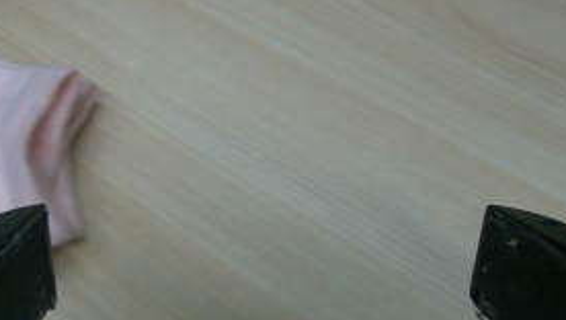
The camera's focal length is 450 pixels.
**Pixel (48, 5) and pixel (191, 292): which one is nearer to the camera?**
Pixel (191, 292).

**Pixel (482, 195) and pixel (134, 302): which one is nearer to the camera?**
Pixel (134, 302).

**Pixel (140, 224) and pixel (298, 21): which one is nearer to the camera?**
Pixel (140, 224).

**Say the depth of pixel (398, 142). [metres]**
0.166 meters.

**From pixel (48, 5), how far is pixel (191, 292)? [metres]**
0.139 meters.

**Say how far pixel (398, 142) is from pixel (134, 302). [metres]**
0.106 meters.

